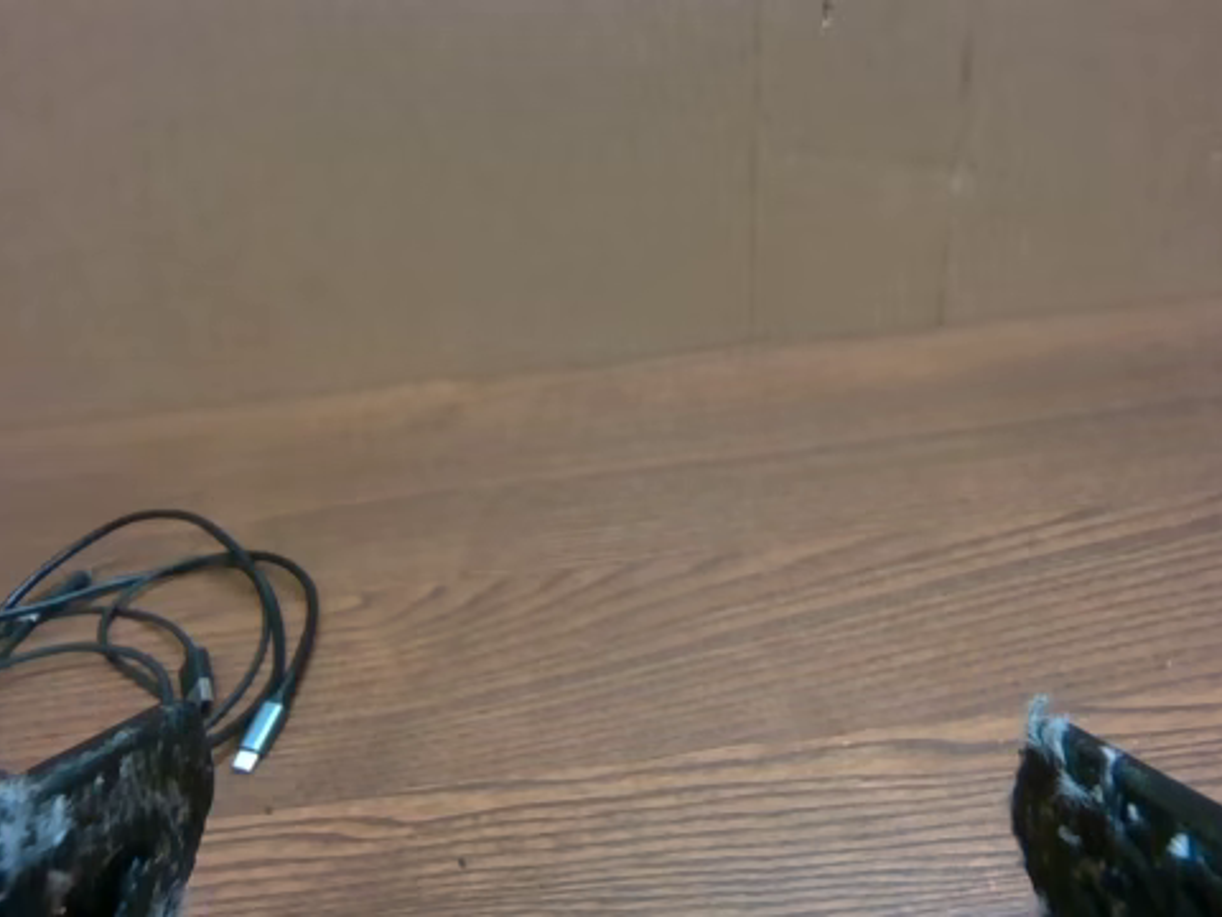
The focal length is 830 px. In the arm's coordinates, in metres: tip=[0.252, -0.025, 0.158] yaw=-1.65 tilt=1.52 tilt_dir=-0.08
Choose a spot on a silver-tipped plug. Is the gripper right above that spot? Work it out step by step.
Silver-tipped plug: pixel (253, 755)
Where the gripper would land: below the picture
Offset right in the picture ≈ -0.152 m
Offset up in the picture ≈ 0.151 m
Picture right, in the arm's axes = (cos(yaw), sin(yaw)) = (cos(-1.65), sin(-1.65)) = (-0.079, -0.997)
Picture up, in the arm's axes = (-sin(yaw), cos(yaw)) = (0.997, -0.079)
Move = offset right × picture right + offset up × picture up = -0.152 × (-0.079, -0.997) + 0.151 × (0.997, -0.079) = (0.163, 0.140) m
Target = tip + move = (0.252, -0.025) + (0.163, 0.140) = (0.415, 0.115) m
Distance to move = √(0.163² + 0.140²) = 0.215 m
Lined up (within 0.02 m)? 0.215 ≥ 0.02, so no
